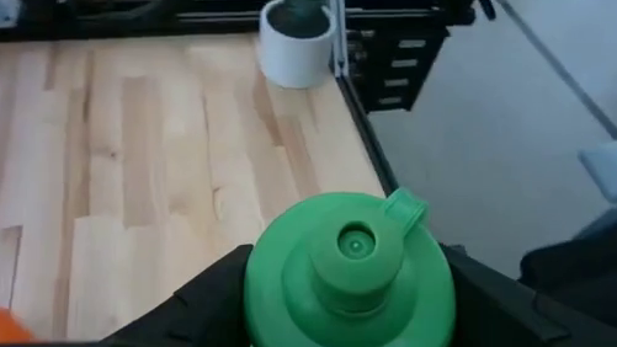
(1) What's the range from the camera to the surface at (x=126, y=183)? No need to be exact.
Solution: 0.41 meters
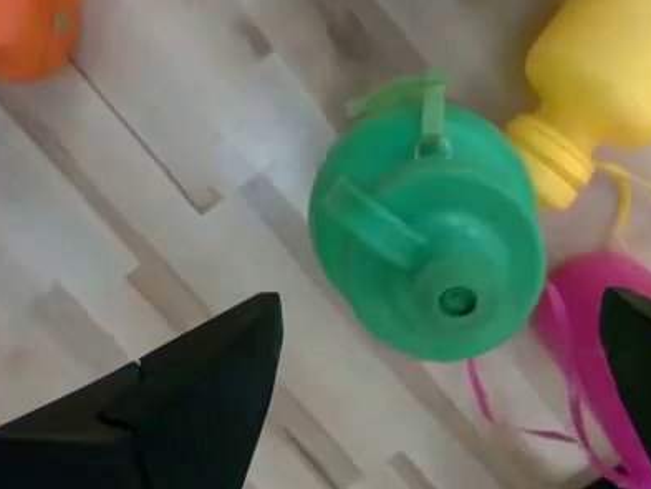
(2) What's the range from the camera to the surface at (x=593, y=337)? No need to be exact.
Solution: 0.22 meters
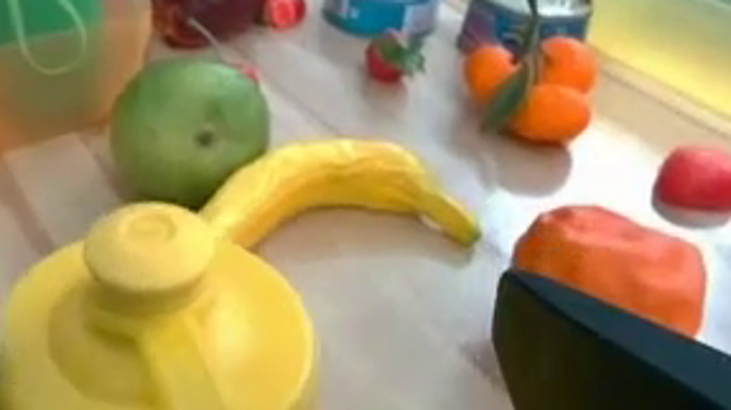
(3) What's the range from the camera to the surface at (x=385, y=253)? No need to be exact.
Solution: 0.42 meters
